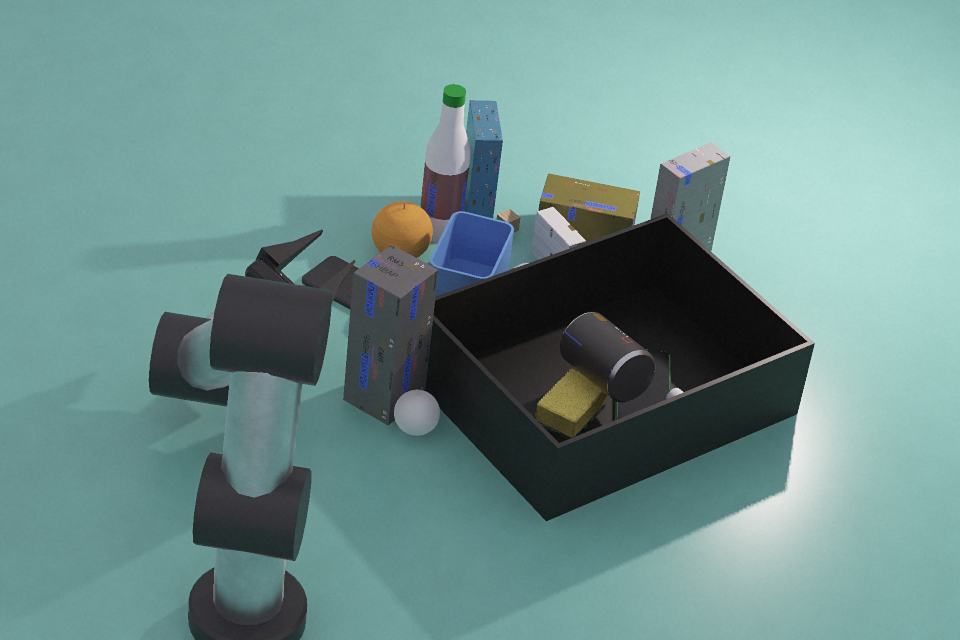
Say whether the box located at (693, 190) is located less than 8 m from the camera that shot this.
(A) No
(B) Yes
(B) Yes
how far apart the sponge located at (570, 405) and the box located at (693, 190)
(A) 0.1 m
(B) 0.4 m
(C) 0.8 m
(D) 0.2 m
(B) 0.4 m
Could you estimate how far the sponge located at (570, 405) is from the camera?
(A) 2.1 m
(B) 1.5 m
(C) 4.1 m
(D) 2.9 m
(D) 2.9 m
